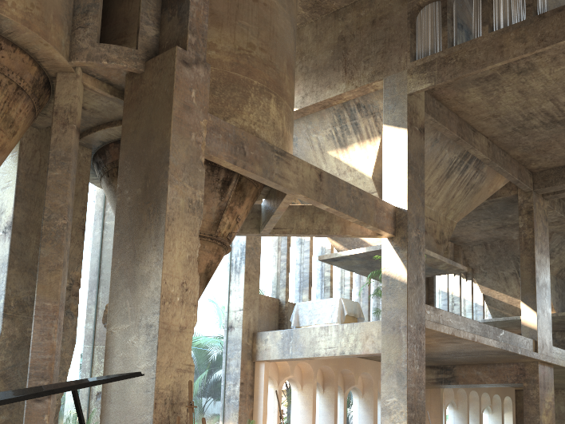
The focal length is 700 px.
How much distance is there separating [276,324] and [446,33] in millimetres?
7939

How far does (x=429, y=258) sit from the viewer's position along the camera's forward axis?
59.6ft

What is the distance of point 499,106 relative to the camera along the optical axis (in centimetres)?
1729

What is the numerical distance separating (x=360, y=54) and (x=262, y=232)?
195 inches

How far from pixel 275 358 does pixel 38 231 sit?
7171 millimetres

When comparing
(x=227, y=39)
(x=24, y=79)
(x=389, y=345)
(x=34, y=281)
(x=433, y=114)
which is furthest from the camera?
(x=433, y=114)

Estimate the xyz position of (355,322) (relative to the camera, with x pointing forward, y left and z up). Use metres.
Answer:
(16.87, -1.77, -2.66)

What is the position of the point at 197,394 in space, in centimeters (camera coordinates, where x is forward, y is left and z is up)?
(5650, 703, -1500)

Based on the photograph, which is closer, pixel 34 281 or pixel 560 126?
pixel 34 281

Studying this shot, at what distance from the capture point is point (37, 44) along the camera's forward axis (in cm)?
934

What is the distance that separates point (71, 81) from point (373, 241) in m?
10.1

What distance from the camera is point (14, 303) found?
423 inches

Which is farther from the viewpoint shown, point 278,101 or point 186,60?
point 278,101

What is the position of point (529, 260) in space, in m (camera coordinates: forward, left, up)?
(20.39, -7.06, -1.42)

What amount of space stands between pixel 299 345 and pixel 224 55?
7.12m

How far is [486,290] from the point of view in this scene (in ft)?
89.4

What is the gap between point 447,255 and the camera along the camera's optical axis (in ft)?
84.1

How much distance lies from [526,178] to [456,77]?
693 cm

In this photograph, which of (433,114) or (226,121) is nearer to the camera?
(226,121)

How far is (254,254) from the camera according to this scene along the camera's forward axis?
1780 cm

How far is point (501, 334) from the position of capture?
17974 mm

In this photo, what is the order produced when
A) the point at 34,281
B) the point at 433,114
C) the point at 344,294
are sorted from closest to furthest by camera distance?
the point at 34,281
the point at 433,114
the point at 344,294

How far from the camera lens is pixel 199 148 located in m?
9.52
